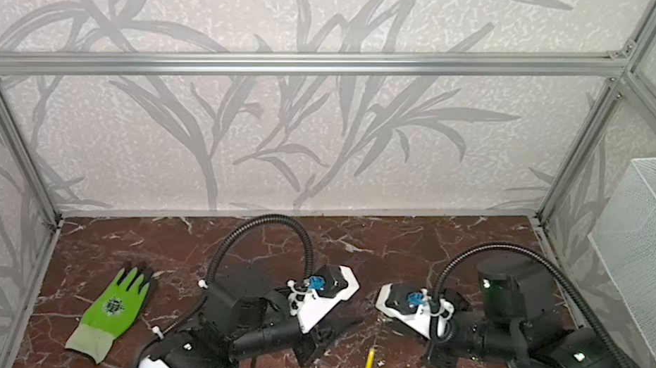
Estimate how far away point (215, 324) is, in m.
0.581
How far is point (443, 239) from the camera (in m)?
1.201
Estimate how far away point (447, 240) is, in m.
1.201
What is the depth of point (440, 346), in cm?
63.6
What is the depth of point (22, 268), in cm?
115.5
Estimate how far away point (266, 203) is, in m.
1.258
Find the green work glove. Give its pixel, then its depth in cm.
(114, 312), 104.8 cm
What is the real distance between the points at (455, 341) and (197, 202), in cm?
79.2
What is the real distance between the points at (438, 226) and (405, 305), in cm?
68.1
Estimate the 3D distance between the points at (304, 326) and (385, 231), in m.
0.634
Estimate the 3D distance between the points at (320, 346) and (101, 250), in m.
0.716
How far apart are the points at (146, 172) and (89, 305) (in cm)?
33.1
